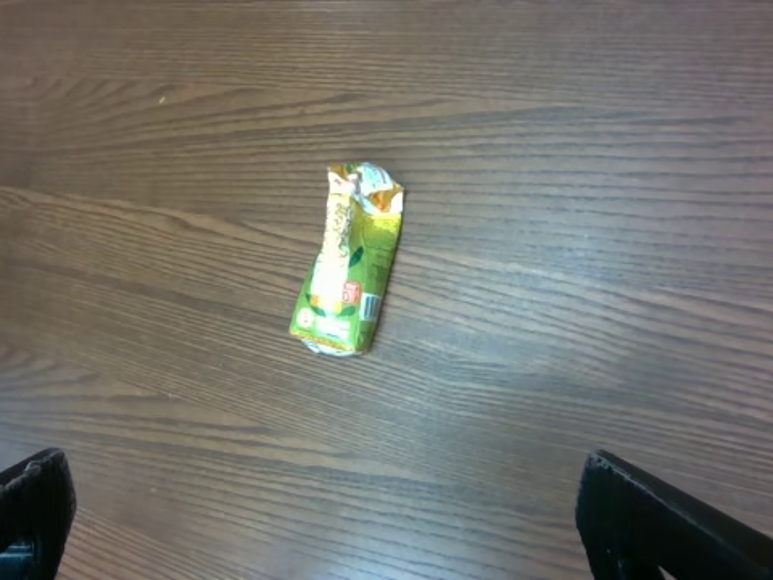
The green packet at pixel (335, 314) is located 28 cm from the end effector's fingertips.
